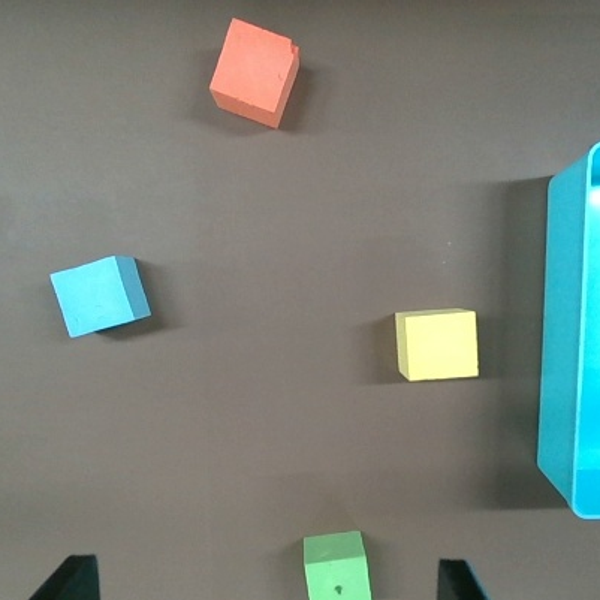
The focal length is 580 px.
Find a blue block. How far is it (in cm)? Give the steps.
Pixel: (100, 295)
Endpoints: (61, 306), (141, 283)
Span in the image = √((141 - 61)² + (306 - 283)²) = 83 px
Physical span ≈ 7.5 cm
Depth = focal length × physical span / span in the image = 580 × 7.5 / 83 = 52.4 cm
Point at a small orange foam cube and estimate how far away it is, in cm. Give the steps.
Pixel: (256, 68)
Endpoints: (240, 115), (268, 31)
Span in the image = √((268 - 240)² + (115 - 31)²) = 89 px
Physical span ≈ 7.2 cm
Depth = focal length × physical span / span in the image = 580 × 7.2 / 89 = 46.9 cm
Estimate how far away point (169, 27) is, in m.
0.536
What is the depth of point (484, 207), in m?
0.566
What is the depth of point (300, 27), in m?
0.538
